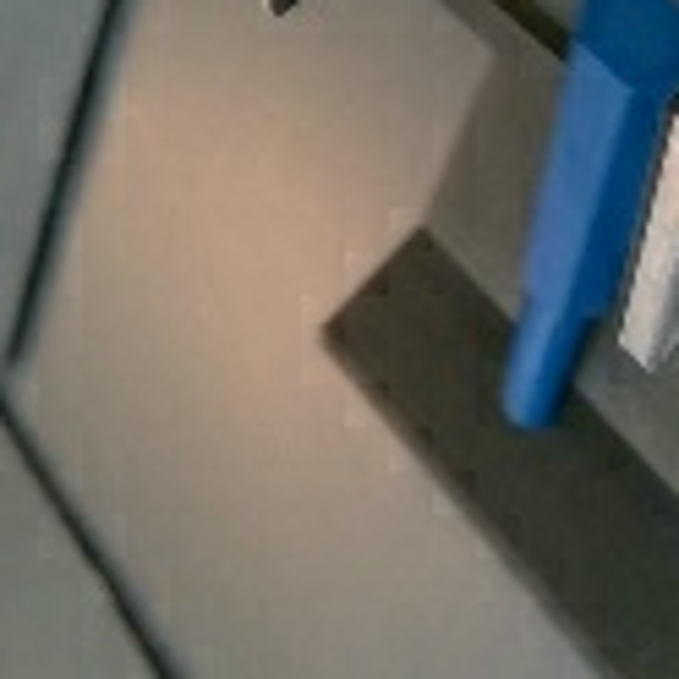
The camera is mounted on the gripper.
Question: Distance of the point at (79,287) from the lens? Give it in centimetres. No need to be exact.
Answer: roughly 36 centimetres

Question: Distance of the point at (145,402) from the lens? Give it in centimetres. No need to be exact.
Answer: roughly 34 centimetres

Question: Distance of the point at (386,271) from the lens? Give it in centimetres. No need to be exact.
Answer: roughly 25 centimetres

